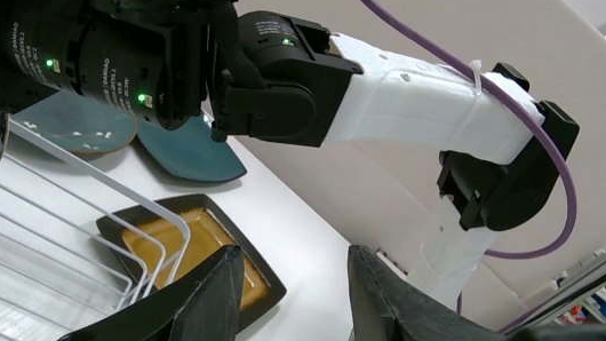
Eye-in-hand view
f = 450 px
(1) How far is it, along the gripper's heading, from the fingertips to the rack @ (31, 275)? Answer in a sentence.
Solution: The remaining forward travel before the fingers are even with the rack @ (31, 275) is 133 mm.
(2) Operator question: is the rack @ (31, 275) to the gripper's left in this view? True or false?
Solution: True
